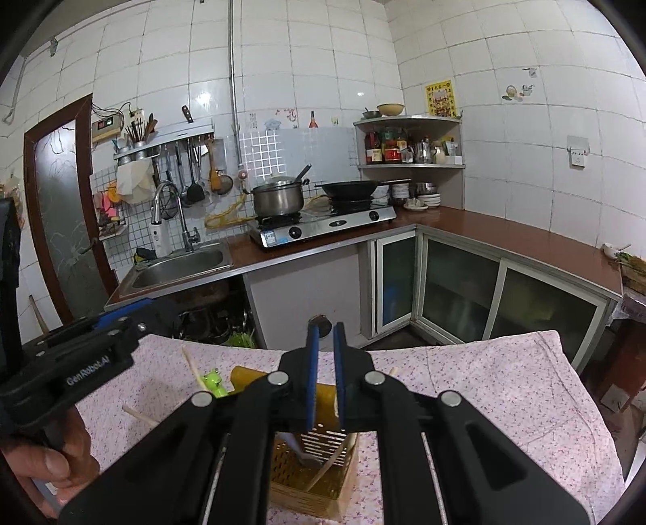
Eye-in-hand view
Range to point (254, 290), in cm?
approx. 100.2 centimeters
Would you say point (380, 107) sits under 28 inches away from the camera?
no
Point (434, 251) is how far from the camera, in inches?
approx. 49.4 inches
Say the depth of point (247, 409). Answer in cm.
approx. 6.0 centimeters
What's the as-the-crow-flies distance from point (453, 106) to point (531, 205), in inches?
approx. 33.8 inches
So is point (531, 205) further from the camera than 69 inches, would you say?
no
